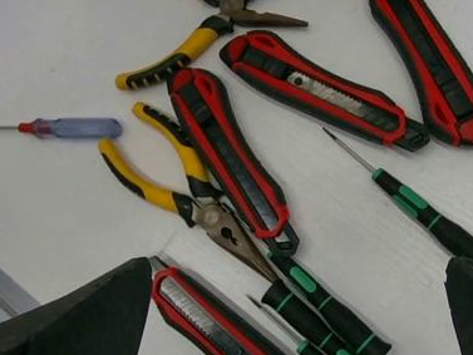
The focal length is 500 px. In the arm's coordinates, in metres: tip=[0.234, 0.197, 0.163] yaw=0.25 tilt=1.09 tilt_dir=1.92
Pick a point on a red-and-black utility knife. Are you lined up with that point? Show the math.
Red-and-black utility knife: pixel (456, 116)
Spot straight below the gripper: (350, 292)
Offset right in the image: about 0.072 m
Offset up in the image: about 0.107 m
Image right, in the arm's axes = (cos(yaw), sin(yaw)) = (cos(0.25), sin(0.25)) = (0.969, 0.247)
Image up, in the arm's axes = (-sin(yaw), cos(yaw)) = (-0.247, 0.969)
Move = offset right * image right + offset up * image up = 0.072 * (0.969, 0.247) + 0.107 * (-0.247, 0.969) = (0.043, 0.121) m
Target = tip + move = (0.234, 0.197) + (0.043, 0.121) = (0.277, 0.318) m
Length of the move = sqrt(0.043^2 + 0.121^2) = 0.128 m
Lined up (within 0.02 m)? 0.128 >= 0.02, so no
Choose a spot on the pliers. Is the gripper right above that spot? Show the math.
Pliers: pixel (230, 1)
Spot straight below the gripper: (350, 292)
Offset right in the image: about -0.079 m
Offset up in the image: about 0.211 m
Image right, in the arm's axes = (cos(yaw), sin(yaw)) = (cos(0.25), sin(0.25)) = (0.969, 0.247)
Image up, in the arm's axes = (-sin(yaw), cos(yaw)) = (-0.247, 0.969)
Move = offset right * image right + offset up * image up = -0.079 * (0.969, 0.247) + 0.211 * (-0.247, 0.969) = (-0.129, 0.185) m
Target = tip + move = (0.234, 0.197) + (-0.129, 0.185) = (0.105, 0.382) m
Length of the move = sqrt((-0.129)^2 + 0.185^2) = 0.226 m
Lined up (within 0.02 m)? 0.226 >= 0.02, so no
